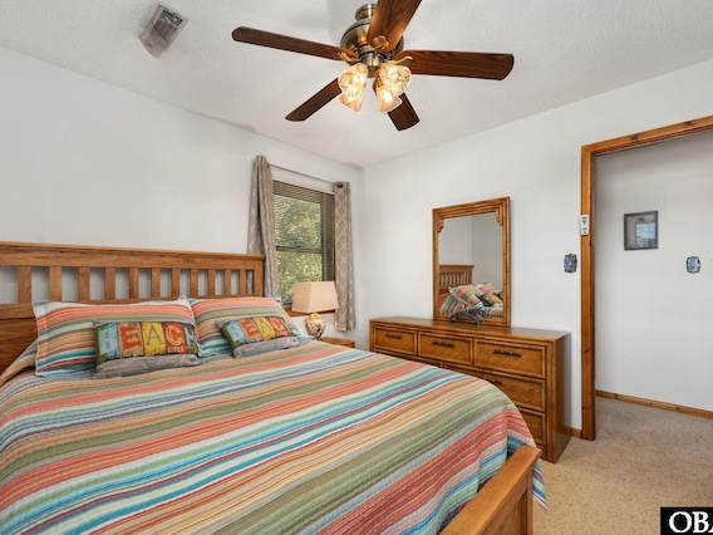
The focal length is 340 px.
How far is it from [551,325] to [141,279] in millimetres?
3186

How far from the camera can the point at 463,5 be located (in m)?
1.69

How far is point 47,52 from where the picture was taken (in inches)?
79.3

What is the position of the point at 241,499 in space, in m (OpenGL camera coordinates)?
(-0.23, -0.46, -0.67)

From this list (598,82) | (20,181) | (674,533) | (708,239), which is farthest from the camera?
(708,239)

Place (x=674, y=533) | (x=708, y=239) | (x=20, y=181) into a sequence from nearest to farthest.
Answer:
(x=674, y=533), (x=20, y=181), (x=708, y=239)

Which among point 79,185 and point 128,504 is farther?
point 79,185

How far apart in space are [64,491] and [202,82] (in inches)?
95.2

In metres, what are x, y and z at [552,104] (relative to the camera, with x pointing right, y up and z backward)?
(1.55, 1.28, -2.70)

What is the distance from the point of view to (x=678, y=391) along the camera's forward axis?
3113mm

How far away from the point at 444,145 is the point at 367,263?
1.57 meters

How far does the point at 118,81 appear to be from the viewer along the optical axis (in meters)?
2.30

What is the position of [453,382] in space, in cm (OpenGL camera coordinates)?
(41, -48, -143)

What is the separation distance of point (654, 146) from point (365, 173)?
2835 millimetres

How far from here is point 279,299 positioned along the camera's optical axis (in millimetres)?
2772

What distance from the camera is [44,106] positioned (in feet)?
6.86

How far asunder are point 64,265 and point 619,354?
4.69m

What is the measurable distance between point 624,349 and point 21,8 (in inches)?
201

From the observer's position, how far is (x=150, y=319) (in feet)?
6.05

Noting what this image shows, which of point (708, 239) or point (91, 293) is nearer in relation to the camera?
point (91, 293)

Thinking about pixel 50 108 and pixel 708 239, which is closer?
pixel 50 108

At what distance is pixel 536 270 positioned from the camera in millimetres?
2877

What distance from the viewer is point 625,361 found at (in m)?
3.39
